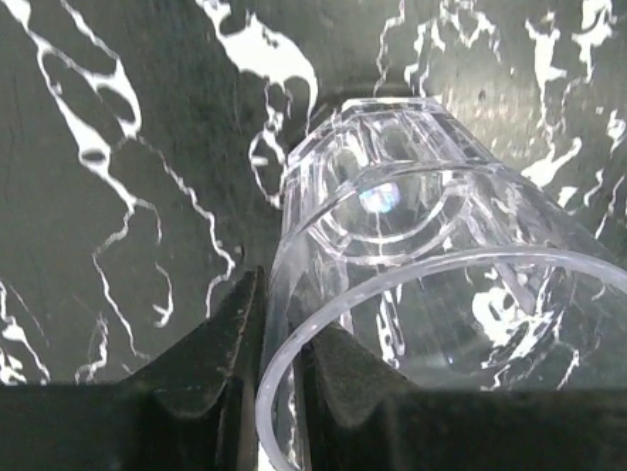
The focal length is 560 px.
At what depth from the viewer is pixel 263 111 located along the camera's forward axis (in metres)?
0.172

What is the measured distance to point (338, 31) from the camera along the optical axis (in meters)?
0.162

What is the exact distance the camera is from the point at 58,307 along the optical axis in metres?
0.202

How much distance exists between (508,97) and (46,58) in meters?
0.142

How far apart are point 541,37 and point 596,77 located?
0.024 meters

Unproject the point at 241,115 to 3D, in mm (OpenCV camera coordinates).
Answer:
(-22, -38, 172)

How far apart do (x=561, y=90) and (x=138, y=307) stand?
6.46 inches

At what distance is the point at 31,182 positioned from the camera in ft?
0.578

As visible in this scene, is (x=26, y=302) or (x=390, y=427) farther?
(x=26, y=302)

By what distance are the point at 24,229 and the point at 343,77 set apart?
0.118 m

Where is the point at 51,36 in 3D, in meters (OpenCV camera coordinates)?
(-0.075, -0.057, 0.154)

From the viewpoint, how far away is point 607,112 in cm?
18.5

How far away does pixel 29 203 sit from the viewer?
18.0 cm

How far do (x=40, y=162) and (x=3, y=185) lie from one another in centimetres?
1.5

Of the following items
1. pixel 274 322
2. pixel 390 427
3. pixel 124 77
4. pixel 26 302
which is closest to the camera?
pixel 390 427

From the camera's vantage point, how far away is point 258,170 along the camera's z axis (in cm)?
18.3

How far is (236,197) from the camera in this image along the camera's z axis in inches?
7.35

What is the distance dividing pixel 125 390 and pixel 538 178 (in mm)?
187

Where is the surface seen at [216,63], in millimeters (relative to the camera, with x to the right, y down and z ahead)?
(-29, -52, 163)

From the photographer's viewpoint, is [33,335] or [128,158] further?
[33,335]

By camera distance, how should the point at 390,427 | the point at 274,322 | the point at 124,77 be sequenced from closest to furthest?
1. the point at 390,427
2. the point at 274,322
3. the point at 124,77

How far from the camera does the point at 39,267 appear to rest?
0.193m

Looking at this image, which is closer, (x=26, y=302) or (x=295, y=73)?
(x=295, y=73)
